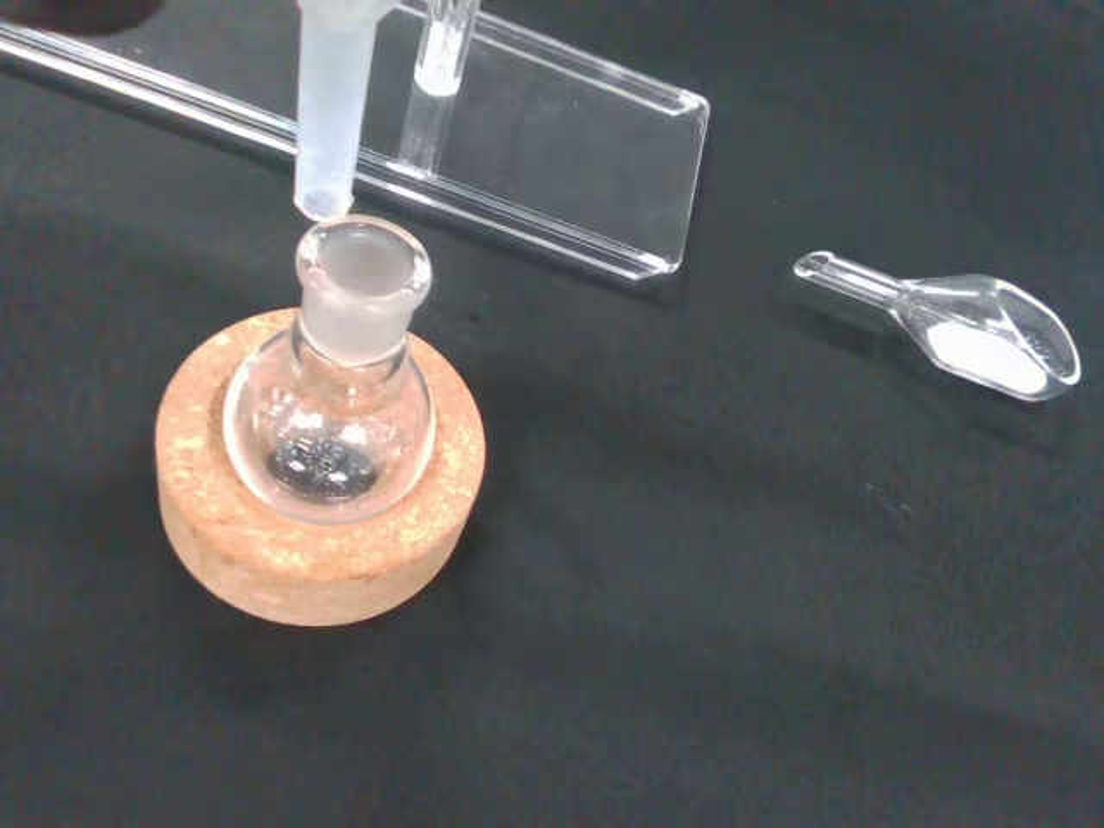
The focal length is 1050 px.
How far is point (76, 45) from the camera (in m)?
0.337
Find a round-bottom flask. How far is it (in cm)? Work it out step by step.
Pixel: (328, 414)
Opposite edges: (238, 370), (418, 370)
Size in the image = 418 − 238 = 180 px
Actual size ≈ 4.1 cm
Depth = focal length × actual size ÷ size in the image = 1050 × 4.1 ÷ 180 = 23.9 cm
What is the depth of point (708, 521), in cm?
31.2
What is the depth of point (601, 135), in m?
0.387
